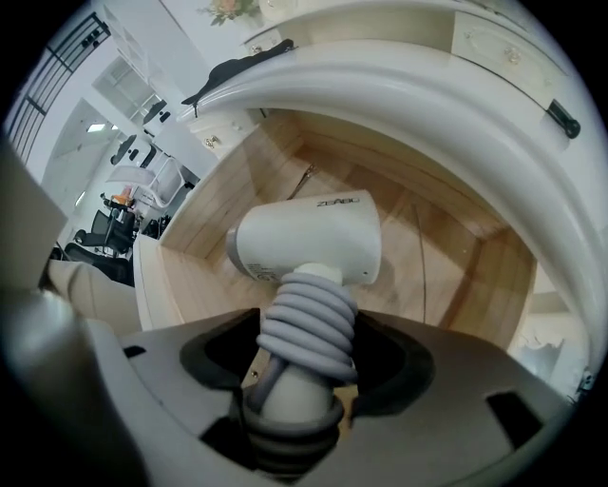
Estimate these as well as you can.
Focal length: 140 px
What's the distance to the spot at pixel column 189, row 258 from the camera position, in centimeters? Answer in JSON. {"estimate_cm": 17.0}
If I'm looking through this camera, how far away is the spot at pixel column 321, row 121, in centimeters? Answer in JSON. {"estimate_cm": 15.3}
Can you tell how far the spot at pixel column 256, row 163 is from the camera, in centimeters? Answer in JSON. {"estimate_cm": 18.0}
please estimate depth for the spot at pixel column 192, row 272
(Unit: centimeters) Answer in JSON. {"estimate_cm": 15.2}
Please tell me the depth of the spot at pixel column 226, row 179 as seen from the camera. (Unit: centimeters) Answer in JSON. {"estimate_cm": 16.4}
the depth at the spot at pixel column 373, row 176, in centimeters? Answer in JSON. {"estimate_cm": 16.5}
